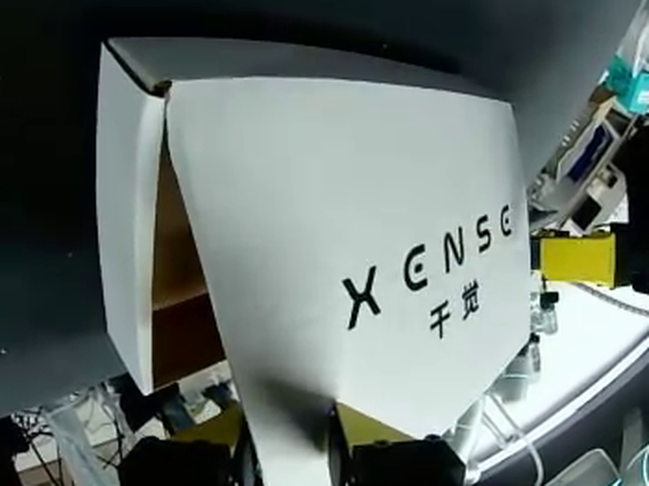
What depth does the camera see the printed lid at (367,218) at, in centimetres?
11.6 centimetres
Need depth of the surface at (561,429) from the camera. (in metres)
3.938 metres
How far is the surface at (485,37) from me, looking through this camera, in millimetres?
207 millimetres
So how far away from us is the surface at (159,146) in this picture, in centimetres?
7.4 centimetres
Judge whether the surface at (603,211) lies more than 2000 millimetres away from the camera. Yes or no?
Yes
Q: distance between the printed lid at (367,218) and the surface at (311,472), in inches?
3.4 inches
